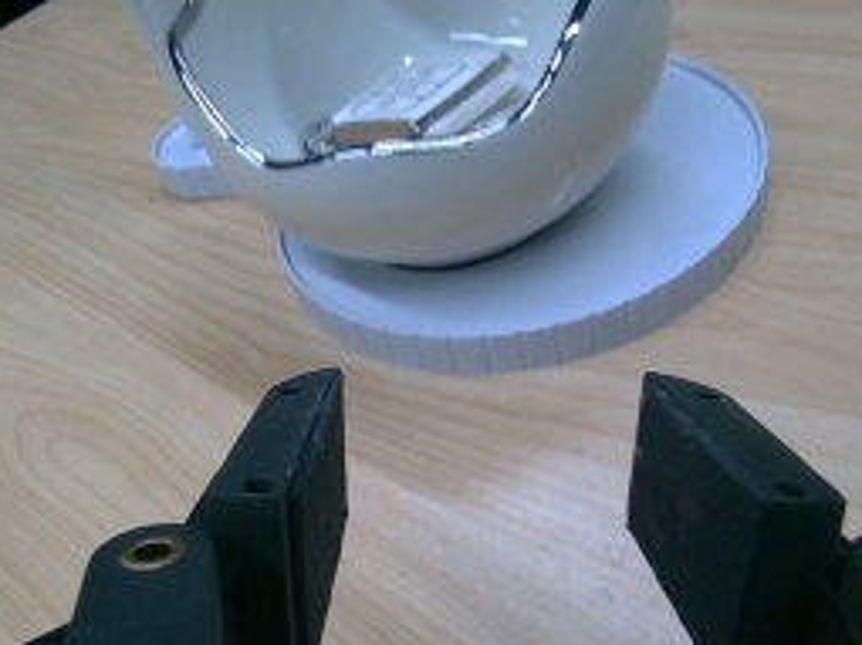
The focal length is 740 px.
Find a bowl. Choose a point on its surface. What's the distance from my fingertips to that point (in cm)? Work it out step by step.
Where the fingertips would meet: pixel (489, 447), depth ≈ 11.2 cm
Bowl: pixel (444, 160), depth ≈ 17.0 cm
Forward = object depth − fingertip depth = 17.0 − 11.2 = 5.8 cm
Right of the fingertips ≈ -0.6 cm
Down from the fingertips ≈ -6.3 cm
Total distance = √(forward² + right² + down²) = √(5.8² + (-0.6)² + (-6.3)²) = 8.6 cm
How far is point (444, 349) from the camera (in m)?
0.211
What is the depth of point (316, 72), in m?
0.250
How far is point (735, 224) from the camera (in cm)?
21.1
